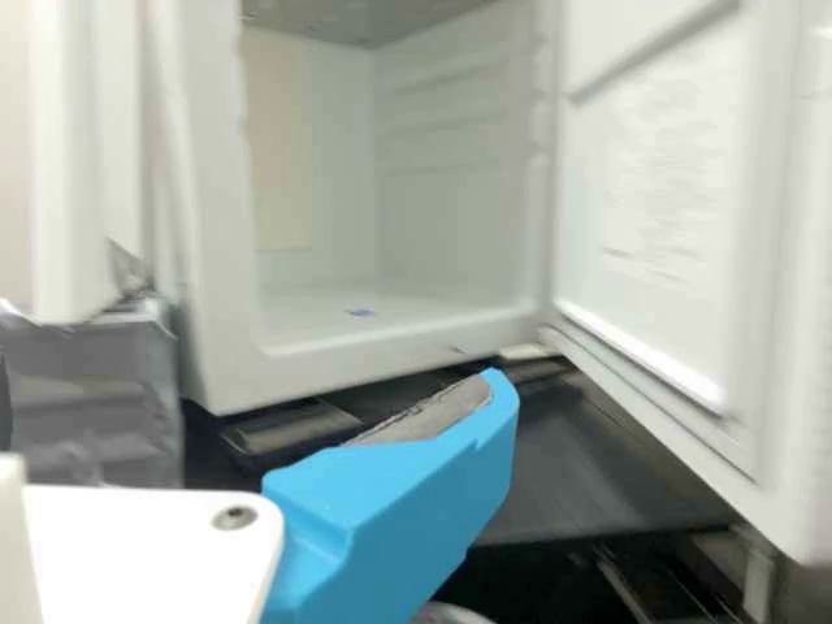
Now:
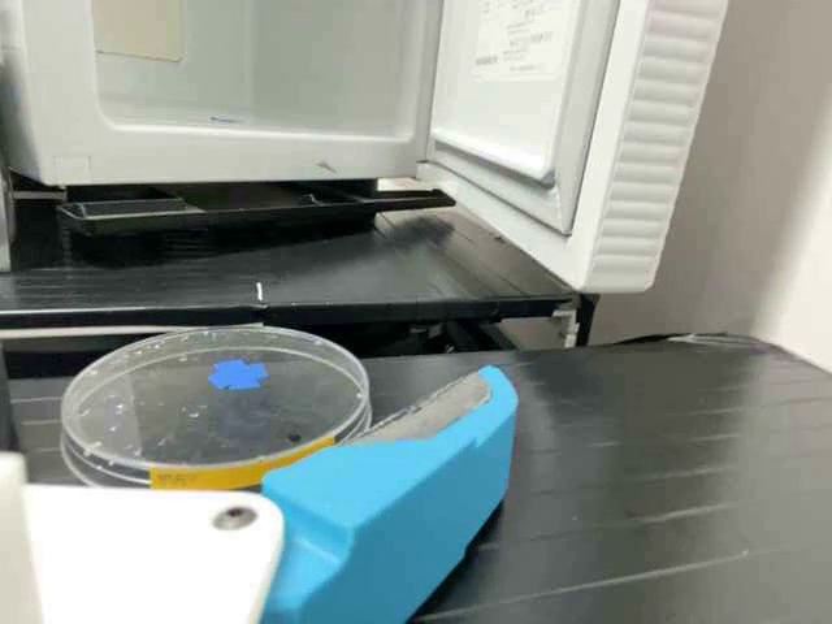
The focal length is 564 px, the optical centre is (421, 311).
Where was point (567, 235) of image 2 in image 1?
[753, 479]
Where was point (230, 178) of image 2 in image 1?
[368, 377]
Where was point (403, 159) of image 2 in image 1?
[527, 328]
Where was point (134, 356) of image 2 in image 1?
out of view
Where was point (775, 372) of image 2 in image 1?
out of view
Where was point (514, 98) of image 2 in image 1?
[659, 302]
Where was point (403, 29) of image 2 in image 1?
[520, 208]
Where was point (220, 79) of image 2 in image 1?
[347, 256]
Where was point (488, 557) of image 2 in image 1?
out of view
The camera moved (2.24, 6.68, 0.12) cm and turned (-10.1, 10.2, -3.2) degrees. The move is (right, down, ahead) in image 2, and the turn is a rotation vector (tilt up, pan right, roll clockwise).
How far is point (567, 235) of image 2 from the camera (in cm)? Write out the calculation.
In image 1: (753, 479)
Lens distortion: small
With the camera's turn undone = (753, 479) rotated by (10.1, -10.2, 3.2) degrees = (614, 380)
Parallax in y = 380 - 235 = 145 px
Pixels from centre = 380 - 311 = 69 px
Depth = (focal length * move down - pixels from centre * move ahead) / parallax = (564 * 6.68 - 69 * 0.12) / 145 = (3767.52 - 8.28) / 145 = 3759.24 / 145 = 25.9 cm
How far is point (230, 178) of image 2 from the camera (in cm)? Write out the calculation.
In image 1: (368, 377)
Lens distortion: small
With the camera's turn undone = (368, 377) rotated by (10.1, -10.2, 3.2) degrees = (263, 272)
Parallax in y = 272 - 178 = 94 px
Pixels from centre = 272 - 311 = -39 px
Depth = (focal length * move down - pixels from centre * move ahead) / parallax = (564 * 6.68 - (-39) * 0.12) / 94 = (3767.52 - (-4.68)) / 94 = 3772.2 / 94 = 40.1 cm
